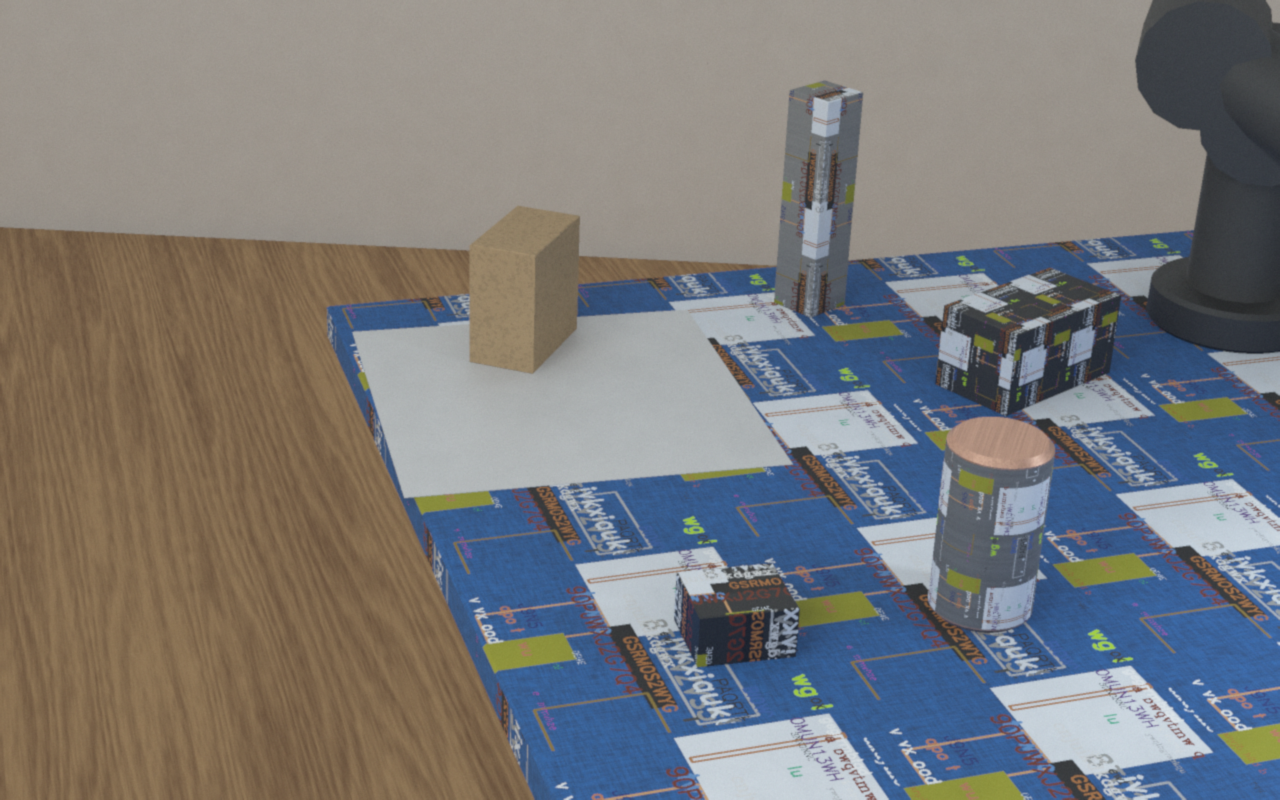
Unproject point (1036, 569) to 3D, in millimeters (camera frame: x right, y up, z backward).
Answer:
(247, -105, -1273)

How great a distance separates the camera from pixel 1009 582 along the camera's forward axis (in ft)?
4.131

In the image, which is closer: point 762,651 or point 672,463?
point 762,651

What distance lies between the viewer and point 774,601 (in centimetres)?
123.4

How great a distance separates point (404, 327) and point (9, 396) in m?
1.884

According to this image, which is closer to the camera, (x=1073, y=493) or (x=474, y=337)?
(x=1073, y=493)

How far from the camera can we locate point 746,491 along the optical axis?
143.3 centimetres

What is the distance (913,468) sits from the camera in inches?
58.06

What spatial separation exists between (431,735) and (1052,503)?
1285mm

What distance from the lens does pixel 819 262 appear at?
1694 millimetres

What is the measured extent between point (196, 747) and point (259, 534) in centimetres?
52.6

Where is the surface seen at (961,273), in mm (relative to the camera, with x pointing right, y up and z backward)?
(285, 112, -1816)

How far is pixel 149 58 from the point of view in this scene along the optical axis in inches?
151.86

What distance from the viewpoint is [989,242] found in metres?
3.957

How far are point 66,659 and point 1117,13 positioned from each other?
2217 millimetres

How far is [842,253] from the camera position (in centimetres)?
171.3

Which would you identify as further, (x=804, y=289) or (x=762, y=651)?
(x=804, y=289)
